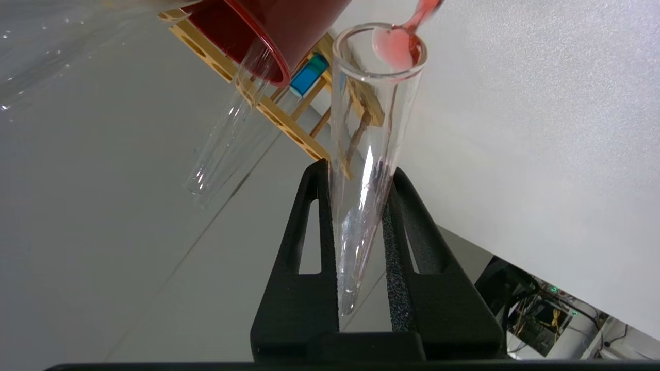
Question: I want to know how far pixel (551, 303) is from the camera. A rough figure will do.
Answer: Looks like 265 centimetres.

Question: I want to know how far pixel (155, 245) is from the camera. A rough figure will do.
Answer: Looks like 51 centimetres.

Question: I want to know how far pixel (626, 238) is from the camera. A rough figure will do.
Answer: Looks like 26 centimetres.

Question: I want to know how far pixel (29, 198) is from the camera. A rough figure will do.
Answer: Looks like 42 centimetres.

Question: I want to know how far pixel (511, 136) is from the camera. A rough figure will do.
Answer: Looks like 25 centimetres.

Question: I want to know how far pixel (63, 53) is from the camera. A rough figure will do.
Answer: Looks like 39 centimetres.

